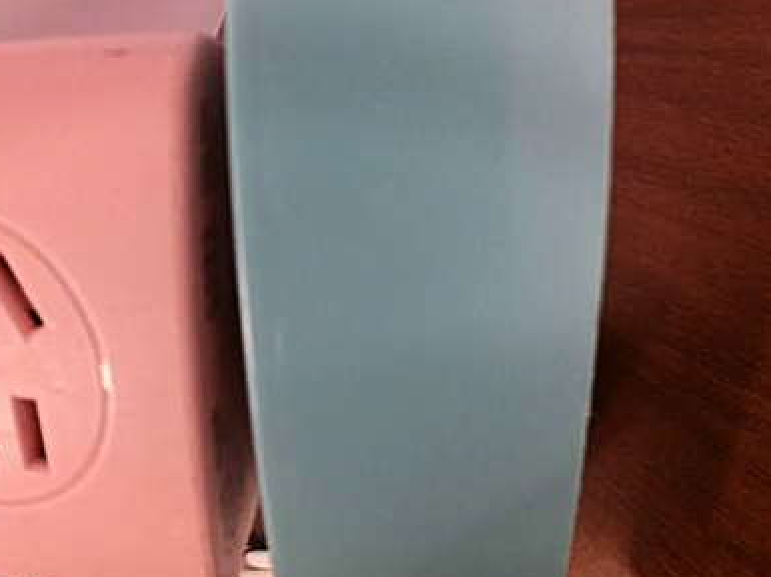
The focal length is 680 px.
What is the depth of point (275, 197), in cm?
5.4
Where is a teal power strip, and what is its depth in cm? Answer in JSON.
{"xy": [421, 43], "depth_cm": 5.0}
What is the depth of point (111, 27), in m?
0.43
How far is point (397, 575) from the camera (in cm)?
6.3
